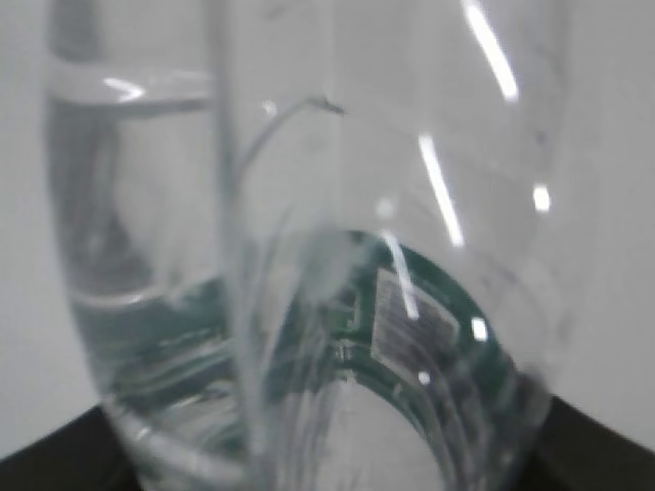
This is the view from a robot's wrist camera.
The distance from the camera to pixel [66, 162] is 27 cm.
Pixel [70, 249] lies at roughly 27 cm from the camera.
Seen from the camera, pixel [44, 446] lies at a depth of 7 cm.
In this photo, of pixel [637, 135] and pixel [587, 443], the one closer to the camera is pixel [587, 443].
Relative to the camera, pixel [595, 391] sits at a depth of 27 cm.
Seen from the camera, pixel [37, 228] lies at a depth of 26 cm.
